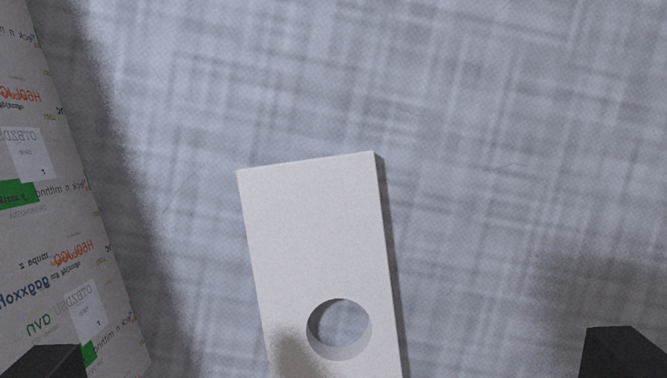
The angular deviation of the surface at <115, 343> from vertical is 0 degrees.
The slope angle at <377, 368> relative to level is 0 degrees.
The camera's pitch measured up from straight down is 7 degrees.
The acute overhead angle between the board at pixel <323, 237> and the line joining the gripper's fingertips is 84 degrees.
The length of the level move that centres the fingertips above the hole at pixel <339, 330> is 0.03 meters.
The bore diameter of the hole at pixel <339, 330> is 0.03 meters.
